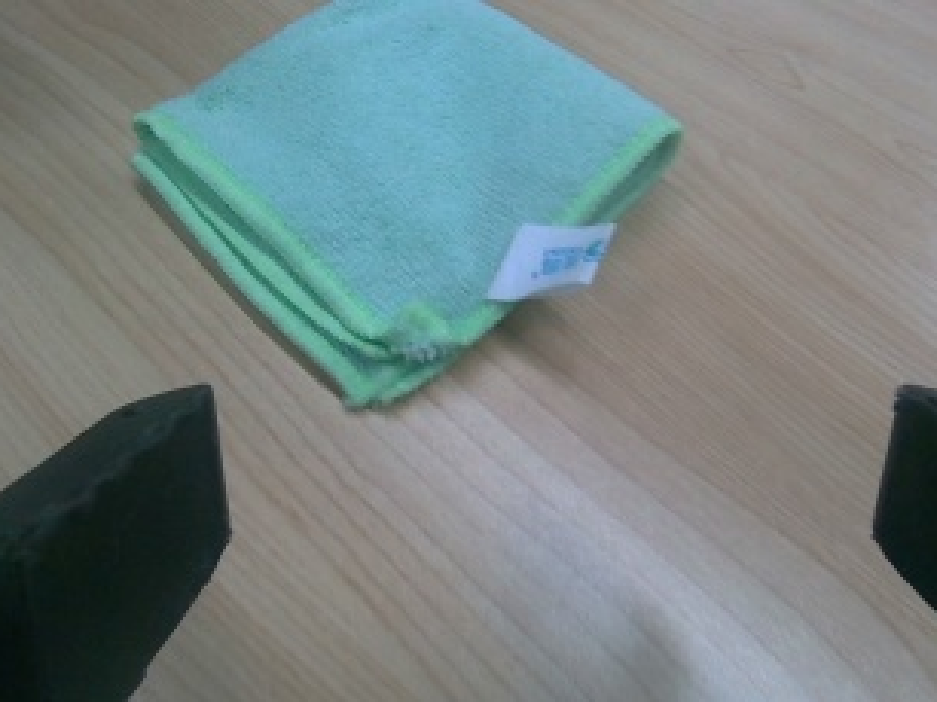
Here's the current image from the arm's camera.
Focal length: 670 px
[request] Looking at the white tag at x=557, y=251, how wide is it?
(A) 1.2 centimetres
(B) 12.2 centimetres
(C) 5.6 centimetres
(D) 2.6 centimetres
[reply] (D)
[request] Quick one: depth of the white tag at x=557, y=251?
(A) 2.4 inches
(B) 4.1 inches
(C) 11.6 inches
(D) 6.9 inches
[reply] (D)
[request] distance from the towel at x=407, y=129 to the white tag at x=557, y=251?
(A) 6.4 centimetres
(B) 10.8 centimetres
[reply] (A)
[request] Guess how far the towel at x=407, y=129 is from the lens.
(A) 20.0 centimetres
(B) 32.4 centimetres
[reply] (A)
